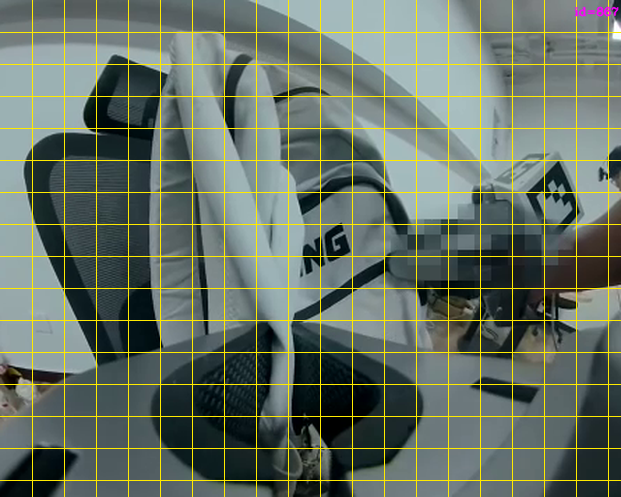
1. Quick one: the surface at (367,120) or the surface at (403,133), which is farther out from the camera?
Of the two, the surface at (403,133) and the surface at (367,120), the farther is the surface at (403,133).
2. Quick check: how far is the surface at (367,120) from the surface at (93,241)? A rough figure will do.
The surface at (367,120) and the surface at (93,241) are 104 centimetres apart.
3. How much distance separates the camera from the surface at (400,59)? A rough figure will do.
The camera is separated from the surface at (400,59) by 64 centimetres.
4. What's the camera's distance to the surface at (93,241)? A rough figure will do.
The photo places the surface at (93,241) at a depth of 23 centimetres.
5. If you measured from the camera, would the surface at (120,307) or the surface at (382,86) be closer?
Between the surface at (120,307) and the surface at (382,86), the one that comes first in depth is the surface at (120,307).
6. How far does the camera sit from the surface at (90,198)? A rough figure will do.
The surface at (90,198) appears at a camera distance of 22 centimetres.
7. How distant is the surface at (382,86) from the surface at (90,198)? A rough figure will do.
The surface at (382,86) lies at a distance from the surface at (90,198) of about 104 centimetres.
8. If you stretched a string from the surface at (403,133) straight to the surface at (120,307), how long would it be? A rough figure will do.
The distance of the surface at (403,133) from the surface at (120,307) is about 132 centimetres.
